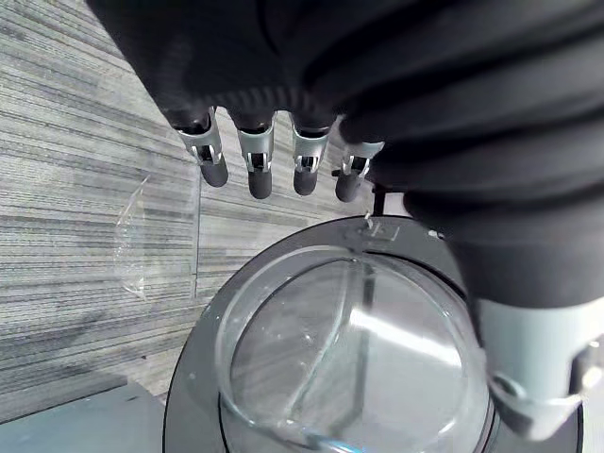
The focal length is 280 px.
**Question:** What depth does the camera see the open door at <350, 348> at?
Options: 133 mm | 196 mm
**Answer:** 196 mm

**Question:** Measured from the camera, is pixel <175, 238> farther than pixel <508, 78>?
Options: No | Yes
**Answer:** Yes

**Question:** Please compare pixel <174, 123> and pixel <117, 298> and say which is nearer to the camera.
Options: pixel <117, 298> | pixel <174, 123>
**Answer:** pixel <174, 123>

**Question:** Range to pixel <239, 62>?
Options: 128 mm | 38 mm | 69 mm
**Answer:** 69 mm

